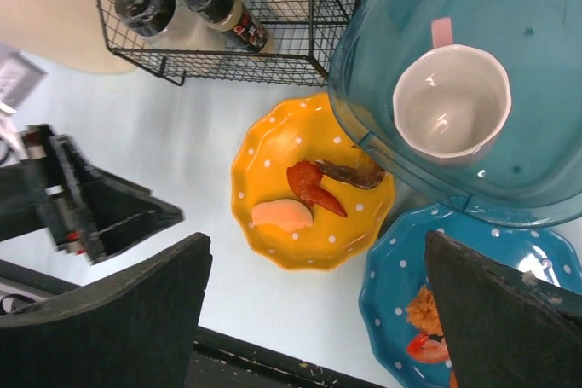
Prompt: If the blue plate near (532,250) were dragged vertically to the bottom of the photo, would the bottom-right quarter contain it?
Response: Yes

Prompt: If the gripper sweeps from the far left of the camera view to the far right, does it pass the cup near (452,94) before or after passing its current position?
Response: After

